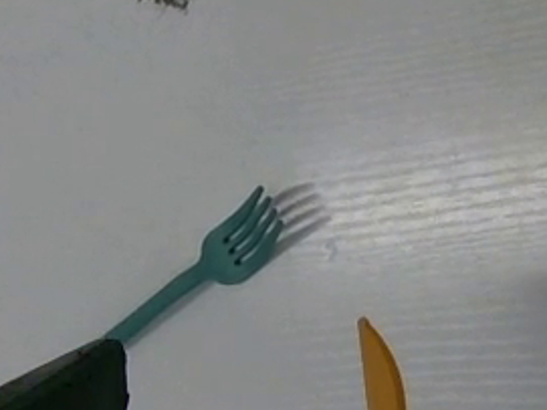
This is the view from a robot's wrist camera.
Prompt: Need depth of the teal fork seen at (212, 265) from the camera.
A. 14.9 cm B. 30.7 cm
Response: B

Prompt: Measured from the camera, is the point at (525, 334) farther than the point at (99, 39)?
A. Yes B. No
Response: B

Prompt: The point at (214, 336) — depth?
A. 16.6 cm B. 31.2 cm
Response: B

